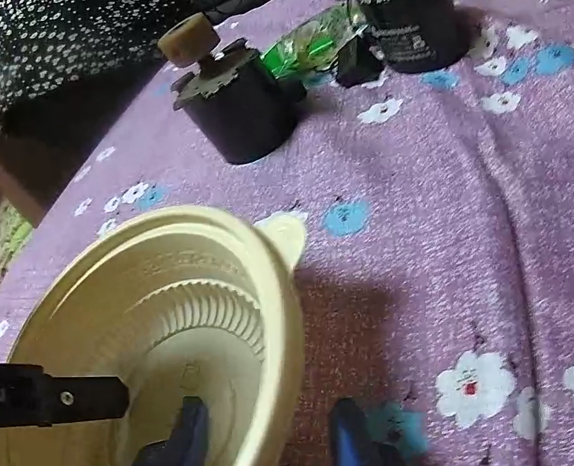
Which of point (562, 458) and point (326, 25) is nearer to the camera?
point (562, 458)

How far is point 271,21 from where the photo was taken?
461mm

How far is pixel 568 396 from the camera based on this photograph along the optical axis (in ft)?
0.327

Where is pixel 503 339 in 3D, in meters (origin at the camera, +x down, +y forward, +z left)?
(0.032, 0.121, -0.070)

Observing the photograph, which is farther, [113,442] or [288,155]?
[288,155]

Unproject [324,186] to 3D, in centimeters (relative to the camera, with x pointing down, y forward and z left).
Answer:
(-2.4, 21.6, -1.9)

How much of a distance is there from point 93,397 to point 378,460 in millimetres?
99

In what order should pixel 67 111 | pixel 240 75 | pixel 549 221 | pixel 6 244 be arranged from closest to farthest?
pixel 549 221 < pixel 240 75 < pixel 67 111 < pixel 6 244

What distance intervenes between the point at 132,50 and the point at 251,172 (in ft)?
1.485

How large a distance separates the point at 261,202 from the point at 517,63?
0.169 metres

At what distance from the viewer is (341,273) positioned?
17.4 centimetres

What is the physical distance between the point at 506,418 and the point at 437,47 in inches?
8.50

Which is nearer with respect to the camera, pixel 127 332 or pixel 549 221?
pixel 549 221

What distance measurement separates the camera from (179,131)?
36.6 centimetres

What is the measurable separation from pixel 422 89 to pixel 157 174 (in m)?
0.210

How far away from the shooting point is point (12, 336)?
0.287 m

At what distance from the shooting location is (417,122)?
21.4 centimetres

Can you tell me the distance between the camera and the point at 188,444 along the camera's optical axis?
85mm

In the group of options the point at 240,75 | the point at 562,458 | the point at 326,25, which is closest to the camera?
the point at 562,458

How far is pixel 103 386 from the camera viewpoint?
0.134m

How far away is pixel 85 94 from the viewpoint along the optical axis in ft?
1.984

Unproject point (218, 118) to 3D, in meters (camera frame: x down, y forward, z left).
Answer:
(-0.073, 0.257, 0.042)

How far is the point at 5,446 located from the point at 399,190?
0.201 m
